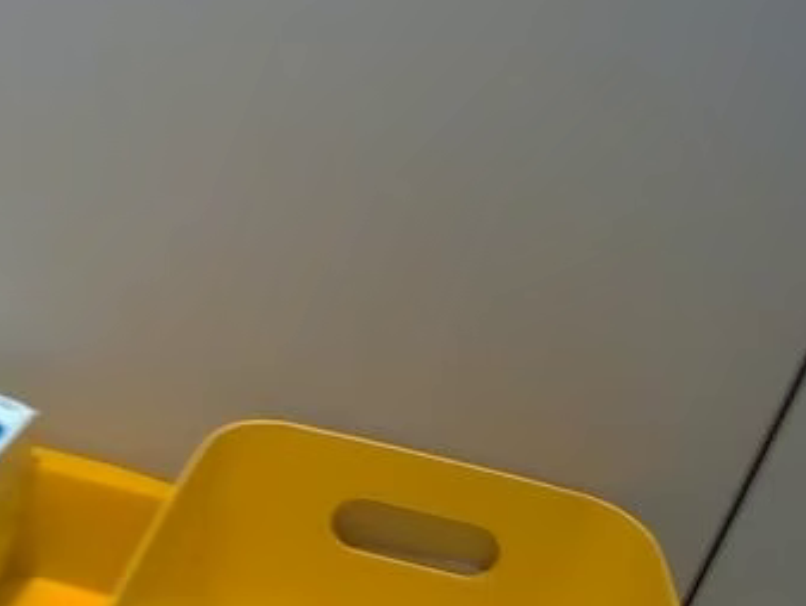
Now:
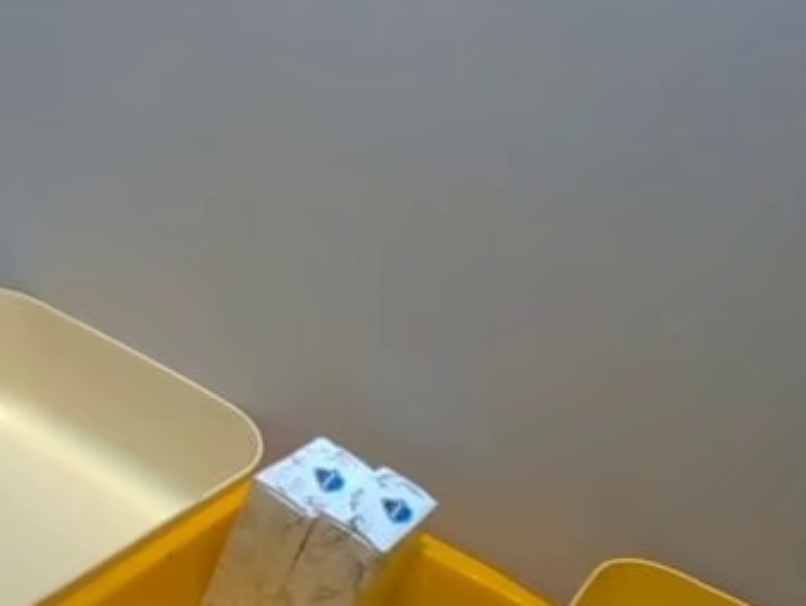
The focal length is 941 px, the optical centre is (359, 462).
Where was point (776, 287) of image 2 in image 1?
[309, 112]
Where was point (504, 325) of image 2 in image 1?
[55, 204]
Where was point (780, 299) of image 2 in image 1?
[316, 124]
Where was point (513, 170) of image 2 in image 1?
[13, 26]
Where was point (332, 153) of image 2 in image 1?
out of view
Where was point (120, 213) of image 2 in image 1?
out of view
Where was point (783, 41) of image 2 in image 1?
out of view
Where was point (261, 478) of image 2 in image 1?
out of view
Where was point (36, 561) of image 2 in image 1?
out of view
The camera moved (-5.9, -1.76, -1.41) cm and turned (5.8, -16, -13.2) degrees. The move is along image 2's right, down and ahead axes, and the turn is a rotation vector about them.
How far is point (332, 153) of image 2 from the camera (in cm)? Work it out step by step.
Same point in image 1: out of view, so can't triangulate
Depth by eye ≈ 45.1 cm
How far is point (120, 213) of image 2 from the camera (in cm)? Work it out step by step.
Same point in image 1: out of view, so can't triangulate
Depth by eye ≈ 52.8 cm
